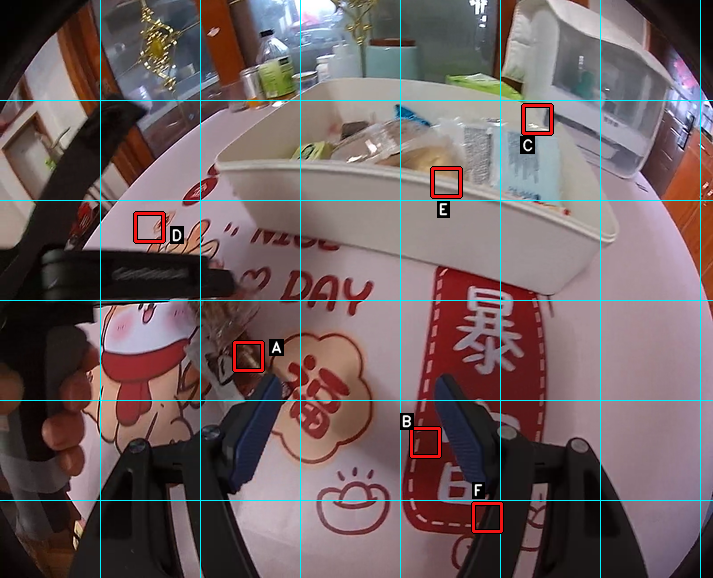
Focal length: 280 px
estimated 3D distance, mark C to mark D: 21.0 inches
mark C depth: 8.7 inches
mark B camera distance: 5.8 inches
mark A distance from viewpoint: 6.8 inches
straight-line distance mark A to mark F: 6.5 inches
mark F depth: 1.7 inches
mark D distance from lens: 11.4 inches
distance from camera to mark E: 5.2 inches
